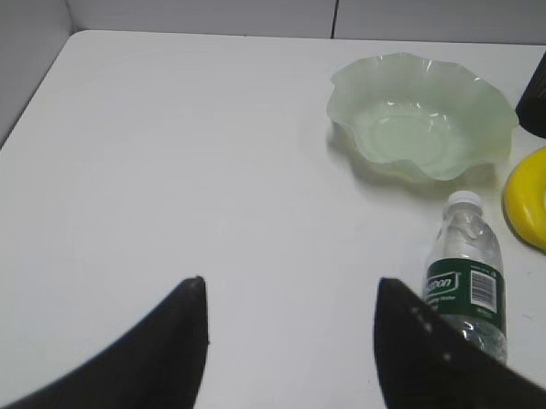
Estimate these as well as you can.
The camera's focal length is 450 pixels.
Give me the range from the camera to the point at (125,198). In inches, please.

18.0 inches

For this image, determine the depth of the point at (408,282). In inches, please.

15.9 inches

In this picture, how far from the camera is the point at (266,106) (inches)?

22.3 inches

